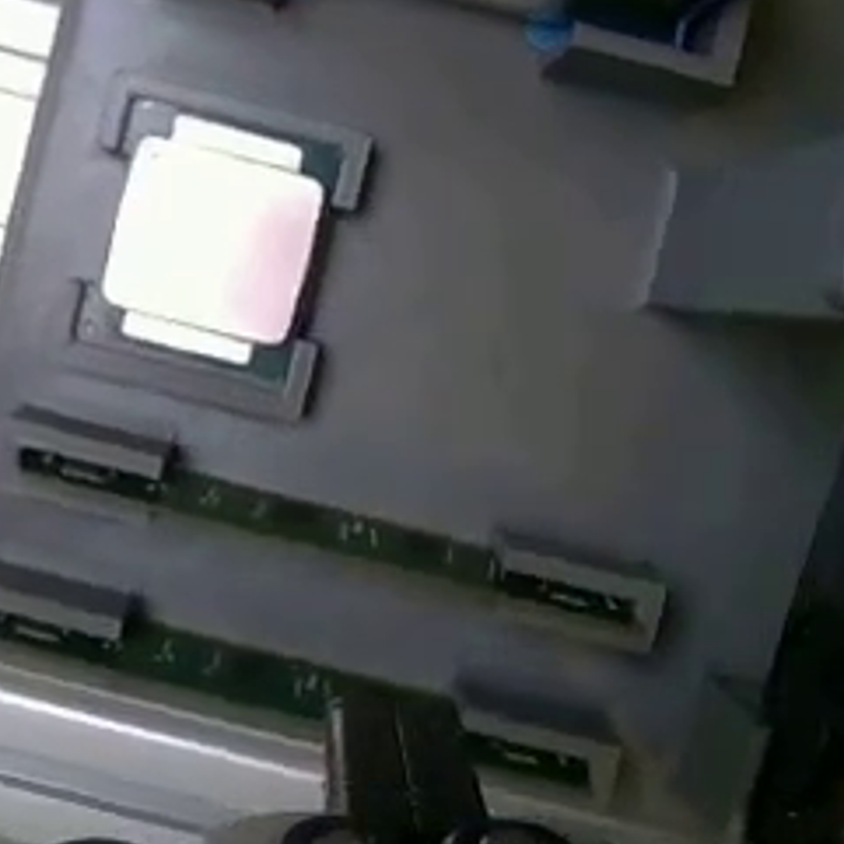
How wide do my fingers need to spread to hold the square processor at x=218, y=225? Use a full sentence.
The real-world width of the square processor at x=218, y=225 is close to 4.2 cm.
